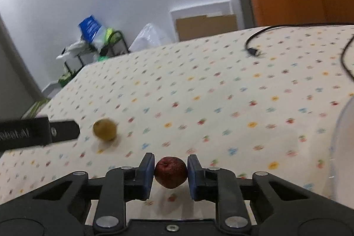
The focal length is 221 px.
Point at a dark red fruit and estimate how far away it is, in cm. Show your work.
Location: (170, 172)
Opposite edges: (171, 156), (171, 189)
Apparent size = 189 − 156 = 33 px
Physical size ≈ 1.9 cm
Distance from the camera = focal length × physical size ÷ apparent size = 221 × 1.9 ÷ 33 = 12.7 cm
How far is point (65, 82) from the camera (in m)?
2.029
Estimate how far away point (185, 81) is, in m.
0.299
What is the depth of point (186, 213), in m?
0.150
